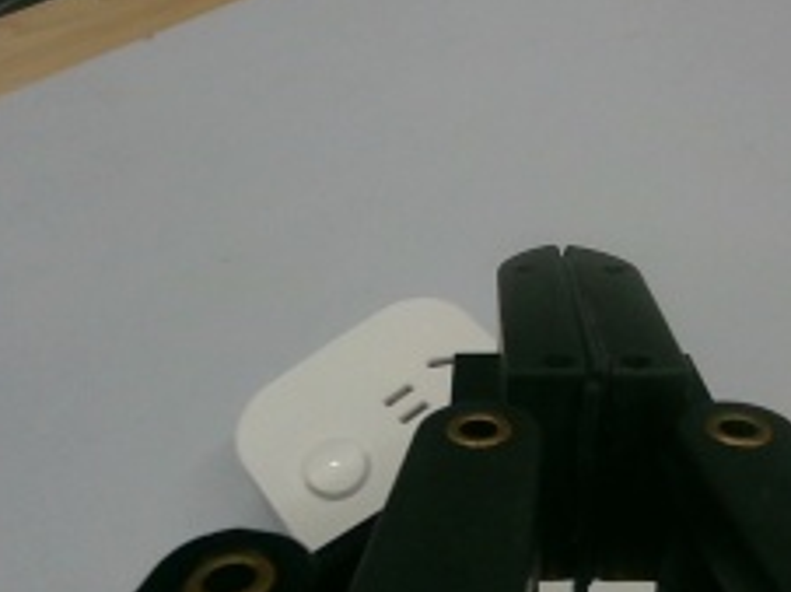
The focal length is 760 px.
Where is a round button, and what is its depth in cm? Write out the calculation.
Location: (334, 467)
Edges: (304, 479), (364, 459)
Apparent size = √((364 - 304)² + (479 - 459)²) = 63 px
Physical size ≈ 1.4 cm
Depth = focal length · physical size / apparent size = 760 · 1.4 / 63 = 16.9 cm
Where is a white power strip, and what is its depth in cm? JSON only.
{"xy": [330, 422], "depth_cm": 18.0}
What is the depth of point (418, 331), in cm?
19.5
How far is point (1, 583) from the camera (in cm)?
19.2
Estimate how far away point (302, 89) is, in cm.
31.0
